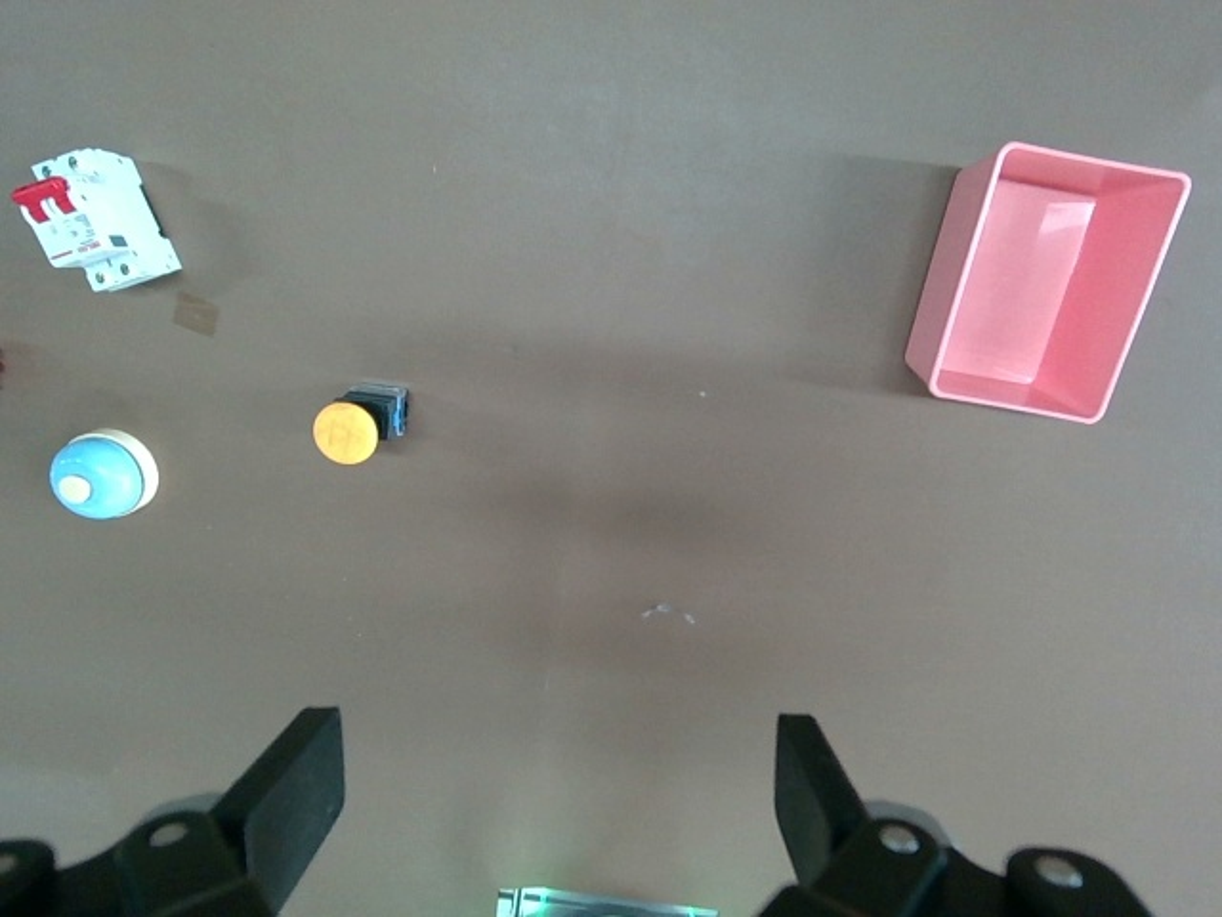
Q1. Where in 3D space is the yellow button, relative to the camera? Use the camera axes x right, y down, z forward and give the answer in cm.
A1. (-16.4, -1.9, 45.0)

